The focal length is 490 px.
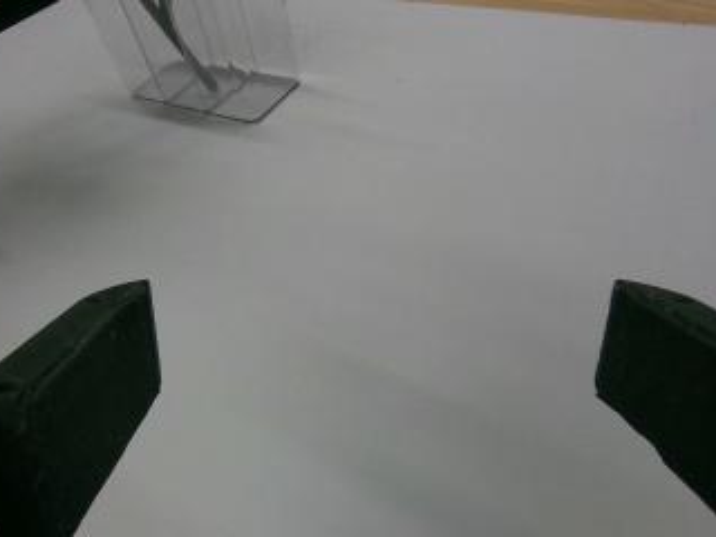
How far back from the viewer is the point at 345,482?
0.17 metres

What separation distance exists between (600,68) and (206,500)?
332mm

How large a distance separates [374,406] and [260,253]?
99 mm

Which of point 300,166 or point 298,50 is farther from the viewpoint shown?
point 298,50

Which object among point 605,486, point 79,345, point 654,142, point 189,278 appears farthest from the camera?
point 654,142

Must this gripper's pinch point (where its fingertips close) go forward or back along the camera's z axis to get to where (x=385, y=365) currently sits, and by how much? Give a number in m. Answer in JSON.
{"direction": "forward", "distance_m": 0.081}

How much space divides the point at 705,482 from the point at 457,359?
0.386 ft

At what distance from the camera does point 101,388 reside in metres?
0.07

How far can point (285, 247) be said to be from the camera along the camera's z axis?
0.24 m

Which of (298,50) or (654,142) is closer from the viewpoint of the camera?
(654,142)

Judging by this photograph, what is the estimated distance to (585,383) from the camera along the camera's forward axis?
181mm

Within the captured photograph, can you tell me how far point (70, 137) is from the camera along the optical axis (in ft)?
1.10

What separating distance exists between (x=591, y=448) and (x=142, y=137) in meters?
0.31

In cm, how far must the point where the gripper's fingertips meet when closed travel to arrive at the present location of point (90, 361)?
6.2

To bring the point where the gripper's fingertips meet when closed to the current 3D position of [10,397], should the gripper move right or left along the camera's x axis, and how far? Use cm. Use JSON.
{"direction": "left", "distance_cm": 4.2}

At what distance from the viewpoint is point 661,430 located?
0.274ft

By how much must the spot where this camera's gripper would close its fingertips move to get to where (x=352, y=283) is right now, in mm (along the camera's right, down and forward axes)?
(-6, 0, 110)

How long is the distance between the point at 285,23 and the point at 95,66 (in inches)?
8.20

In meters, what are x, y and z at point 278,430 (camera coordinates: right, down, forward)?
(-0.030, 0.060, 0.180)

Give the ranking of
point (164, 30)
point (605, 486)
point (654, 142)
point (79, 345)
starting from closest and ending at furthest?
point (79, 345)
point (605, 486)
point (654, 142)
point (164, 30)

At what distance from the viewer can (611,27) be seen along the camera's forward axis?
35.1cm

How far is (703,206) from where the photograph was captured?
0.763ft

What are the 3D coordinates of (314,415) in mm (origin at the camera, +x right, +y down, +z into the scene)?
(-17, 55, 182)

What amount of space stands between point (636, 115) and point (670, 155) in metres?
0.04

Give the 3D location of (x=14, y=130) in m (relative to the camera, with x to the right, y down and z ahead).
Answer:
(-0.259, -0.104, 0.351)

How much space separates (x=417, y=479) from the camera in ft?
0.54
